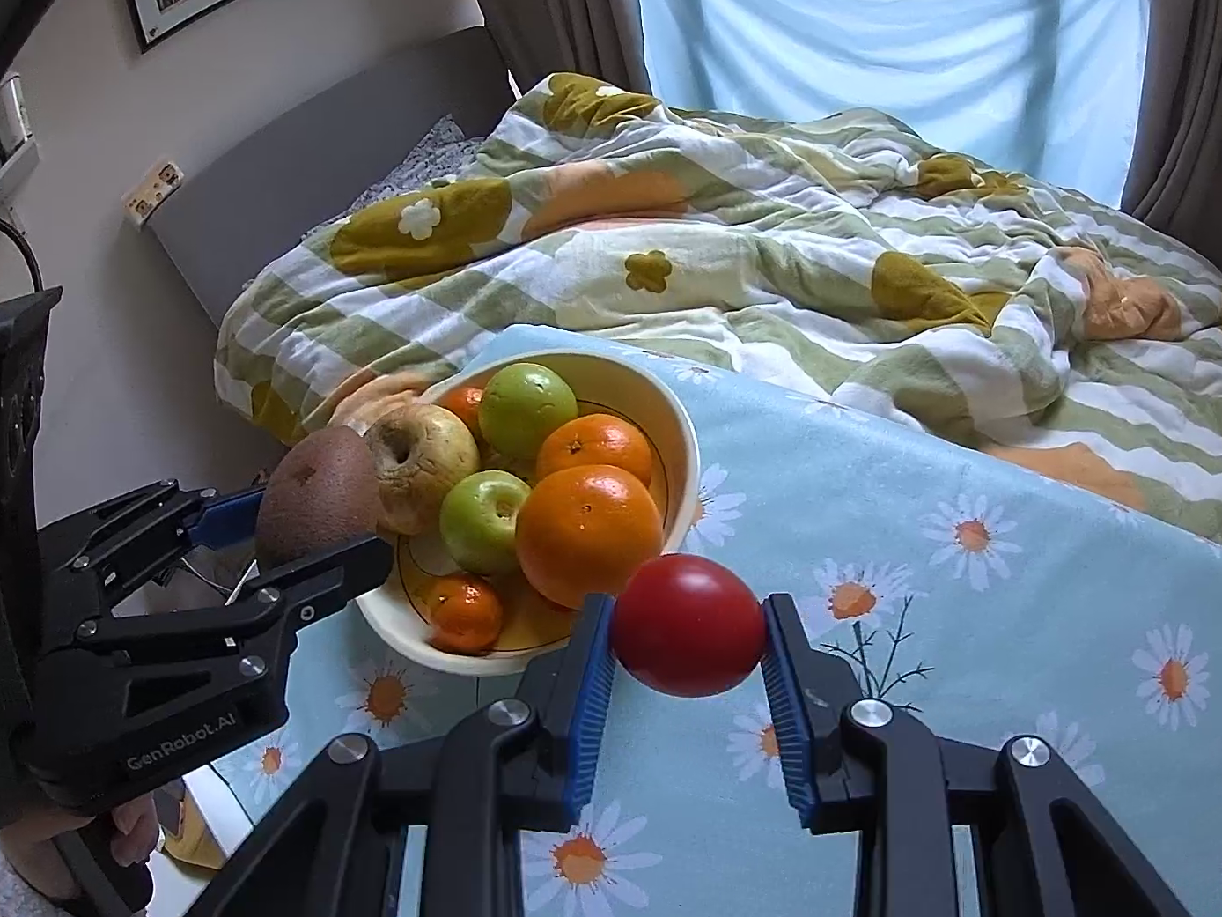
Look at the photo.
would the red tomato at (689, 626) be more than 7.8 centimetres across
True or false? false
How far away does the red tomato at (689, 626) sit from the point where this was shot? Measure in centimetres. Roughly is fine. Roughly 10 centimetres.
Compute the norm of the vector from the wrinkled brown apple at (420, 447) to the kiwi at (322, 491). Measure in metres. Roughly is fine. ~0.11 metres
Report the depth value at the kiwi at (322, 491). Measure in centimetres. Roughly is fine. About 14 centimetres from the camera.
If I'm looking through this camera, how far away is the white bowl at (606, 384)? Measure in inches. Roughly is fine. About 12 inches from the camera.
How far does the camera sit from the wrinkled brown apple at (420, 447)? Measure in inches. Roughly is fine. I'd estimate 10 inches.
